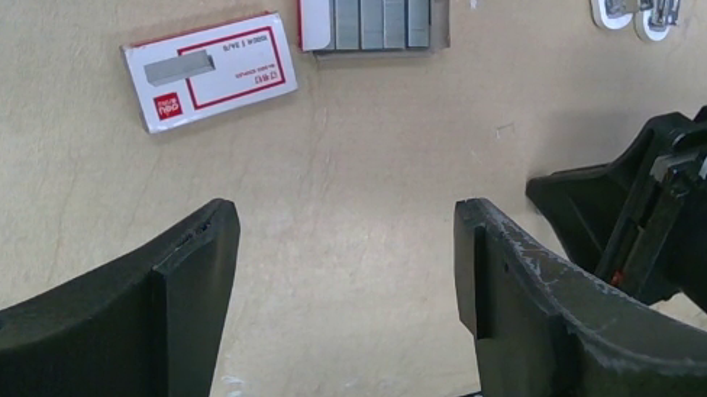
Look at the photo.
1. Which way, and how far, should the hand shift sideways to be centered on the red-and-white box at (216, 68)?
6.5 cm to the left.
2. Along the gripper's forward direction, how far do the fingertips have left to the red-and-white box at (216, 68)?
Approximately 11.2 cm.
